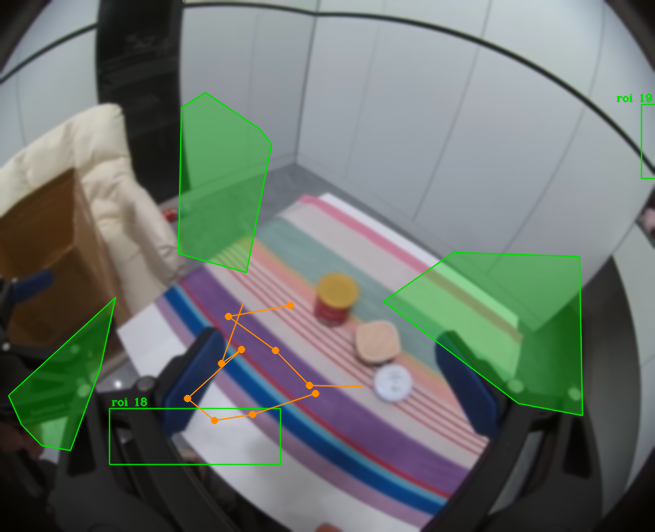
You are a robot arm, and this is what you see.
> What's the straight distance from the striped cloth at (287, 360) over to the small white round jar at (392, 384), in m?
0.146 metres.
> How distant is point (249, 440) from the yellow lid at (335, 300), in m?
0.217 metres.
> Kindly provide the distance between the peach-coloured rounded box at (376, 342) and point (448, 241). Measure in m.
0.990 metres.
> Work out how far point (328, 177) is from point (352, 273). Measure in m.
1.176 metres.
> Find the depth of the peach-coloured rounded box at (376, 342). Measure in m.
0.326 metres.
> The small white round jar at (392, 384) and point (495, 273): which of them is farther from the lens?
Point (495, 273).
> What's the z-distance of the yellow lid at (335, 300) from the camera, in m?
0.328 metres.
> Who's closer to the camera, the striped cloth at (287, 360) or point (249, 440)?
Point (249, 440).
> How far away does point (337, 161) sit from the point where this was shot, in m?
1.385 metres.
